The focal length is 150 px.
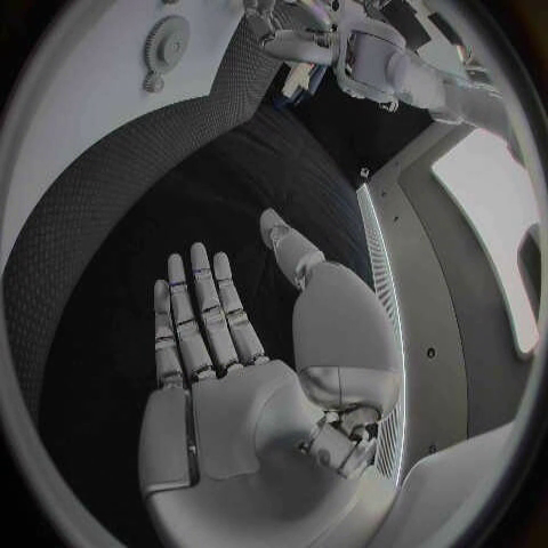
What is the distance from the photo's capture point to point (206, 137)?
1.029 feet

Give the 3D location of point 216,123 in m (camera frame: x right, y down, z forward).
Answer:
(-0.138, -0.314, 0.313)

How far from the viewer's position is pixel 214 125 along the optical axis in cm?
30.6

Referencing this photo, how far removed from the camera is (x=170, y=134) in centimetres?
19.2

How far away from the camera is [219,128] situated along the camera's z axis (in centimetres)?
34.3

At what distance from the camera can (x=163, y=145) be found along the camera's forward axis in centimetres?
19.4

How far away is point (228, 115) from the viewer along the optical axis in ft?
1.11

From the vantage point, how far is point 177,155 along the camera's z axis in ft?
0.83

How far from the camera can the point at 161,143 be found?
0.607 ft

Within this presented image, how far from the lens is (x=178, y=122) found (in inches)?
7.56

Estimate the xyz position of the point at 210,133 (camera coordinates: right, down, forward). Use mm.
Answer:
(-153, -295, 318)
